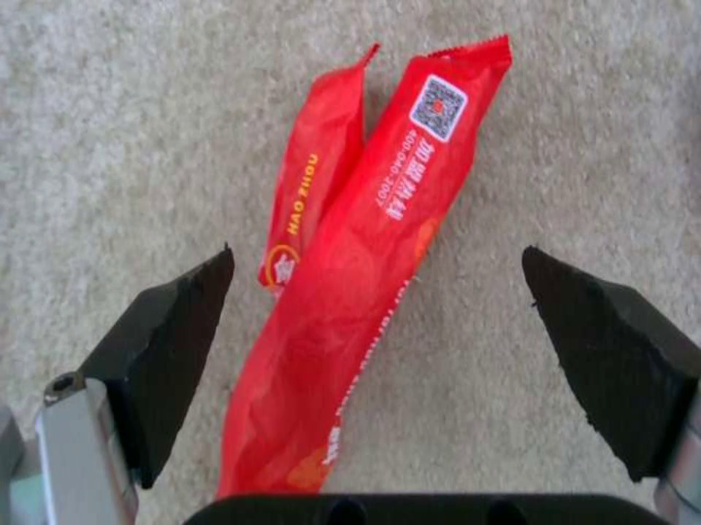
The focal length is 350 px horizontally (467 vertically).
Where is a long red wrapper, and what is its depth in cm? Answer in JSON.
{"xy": [350, 292], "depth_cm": 15.0}
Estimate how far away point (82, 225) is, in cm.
21.5
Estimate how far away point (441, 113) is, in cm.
15.6
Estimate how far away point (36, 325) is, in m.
0.210
